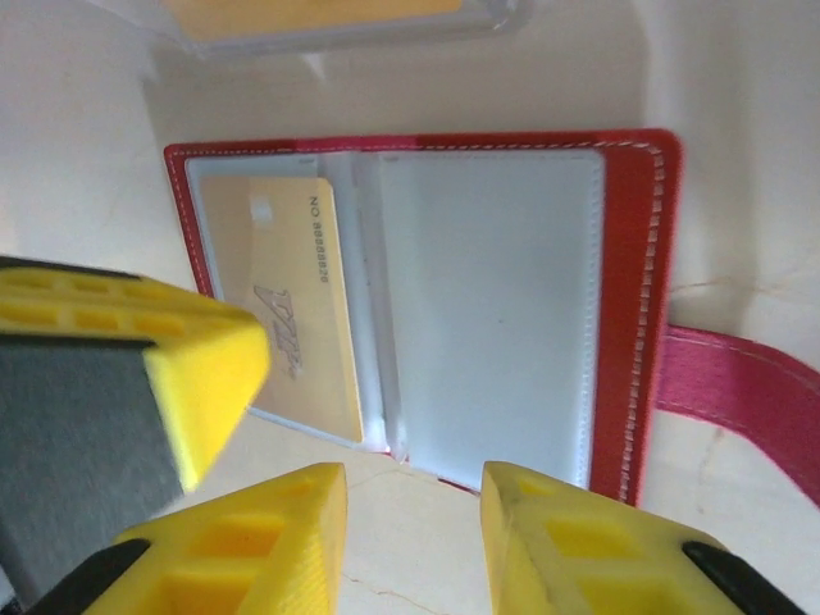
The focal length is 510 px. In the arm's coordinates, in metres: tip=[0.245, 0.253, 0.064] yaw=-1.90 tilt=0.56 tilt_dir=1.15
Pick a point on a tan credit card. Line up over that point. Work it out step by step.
Tan credit card: at (287, 308)
Spot straight below the gripper: (513, 372)
Gap right in the picture ≈ -0.069 m
Gap up in the picture ≈ 0.005 m
Picture right, in the arm's axes = (cos(yaw), sin(yaw)) = (cos(-1.90), sin(-1.90)) = (-0.323, -0.946)
Picture up, in the arm's axes = (-sin(yaw), cos(yaw)) = (0.946, -0.323)
Move = gap right * picture right + gap up * picture up = -0.069 * (-0.323, -0.946) + 0.005 * (0.946, -0.323) = (0.027, 0.064) m
New position = tip + move = (0.245, 0.253) + (0.027, 0.064) = (0.272, 0.317) m
Distance to move = sqrt(0.027^2 + 0.064^2) = 0.069 m
Lined up to begin with (within 0.02 m)? 0.069 >= 0.02, so no
